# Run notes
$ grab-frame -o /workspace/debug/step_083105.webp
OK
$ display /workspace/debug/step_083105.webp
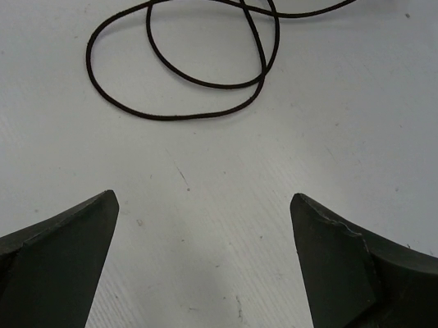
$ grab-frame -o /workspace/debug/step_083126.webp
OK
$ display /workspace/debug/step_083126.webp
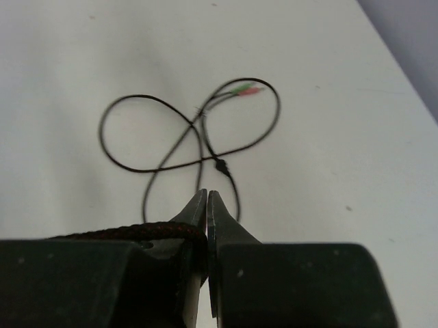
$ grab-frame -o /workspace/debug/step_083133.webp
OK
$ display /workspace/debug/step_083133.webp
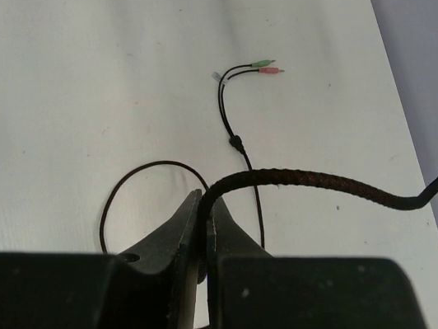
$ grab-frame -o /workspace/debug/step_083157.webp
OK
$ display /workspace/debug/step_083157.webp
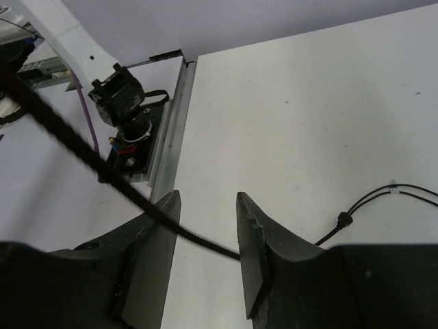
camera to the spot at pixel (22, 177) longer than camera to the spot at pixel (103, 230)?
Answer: Yes
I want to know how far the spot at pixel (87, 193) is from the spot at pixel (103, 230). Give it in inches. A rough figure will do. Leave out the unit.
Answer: 4
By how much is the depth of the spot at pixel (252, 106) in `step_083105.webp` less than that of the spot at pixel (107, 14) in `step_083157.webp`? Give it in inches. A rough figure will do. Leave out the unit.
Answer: 15
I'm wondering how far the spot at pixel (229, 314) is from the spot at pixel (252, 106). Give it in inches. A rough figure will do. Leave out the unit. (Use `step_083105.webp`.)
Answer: 7
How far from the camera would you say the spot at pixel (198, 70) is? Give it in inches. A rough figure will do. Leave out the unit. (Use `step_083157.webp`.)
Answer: 27
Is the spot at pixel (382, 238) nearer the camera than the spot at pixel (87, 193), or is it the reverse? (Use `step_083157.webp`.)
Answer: spot at pixel (382, 238)
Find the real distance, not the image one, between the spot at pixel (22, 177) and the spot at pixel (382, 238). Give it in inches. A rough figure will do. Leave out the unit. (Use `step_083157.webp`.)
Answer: 28
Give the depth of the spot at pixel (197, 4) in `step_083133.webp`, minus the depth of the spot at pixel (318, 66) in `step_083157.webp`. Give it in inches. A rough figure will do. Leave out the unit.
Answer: -3
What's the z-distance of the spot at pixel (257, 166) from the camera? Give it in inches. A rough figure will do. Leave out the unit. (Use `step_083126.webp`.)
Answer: 16
